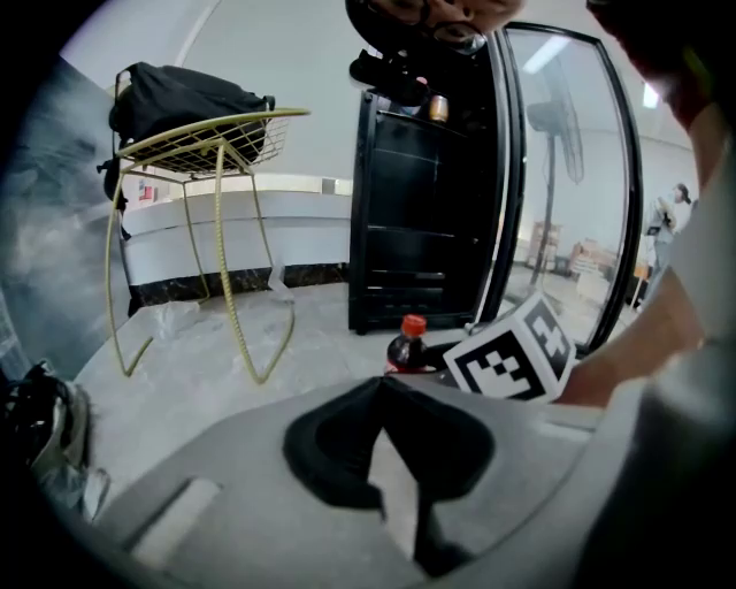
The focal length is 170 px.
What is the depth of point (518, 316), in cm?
8.1
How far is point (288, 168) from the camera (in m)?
0.68
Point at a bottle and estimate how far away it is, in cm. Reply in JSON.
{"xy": [407, 350], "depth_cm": 22.4}
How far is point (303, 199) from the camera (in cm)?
60.3
